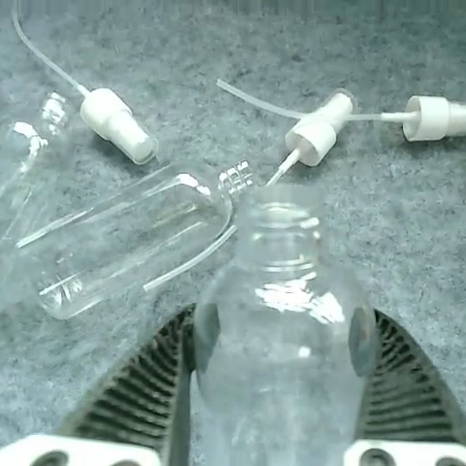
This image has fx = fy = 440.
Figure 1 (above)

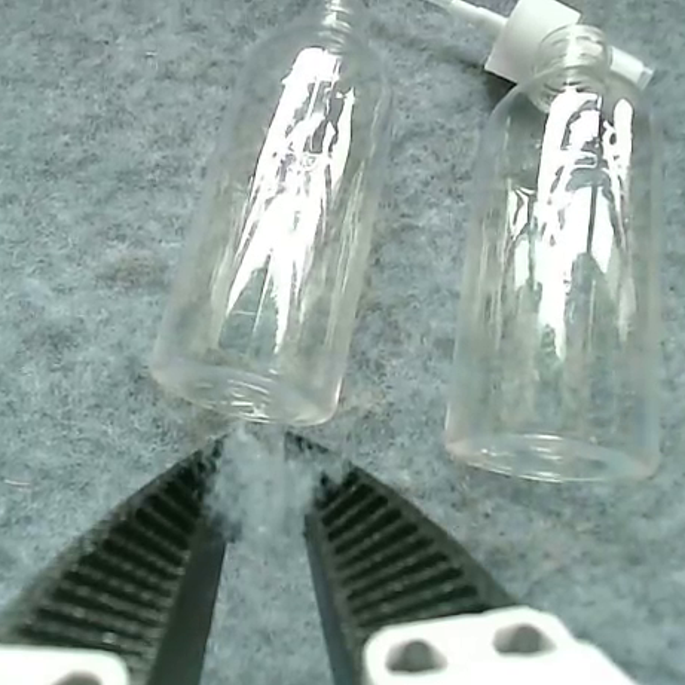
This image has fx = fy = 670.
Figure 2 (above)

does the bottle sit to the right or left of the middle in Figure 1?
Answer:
left
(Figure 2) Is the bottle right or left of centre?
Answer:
right
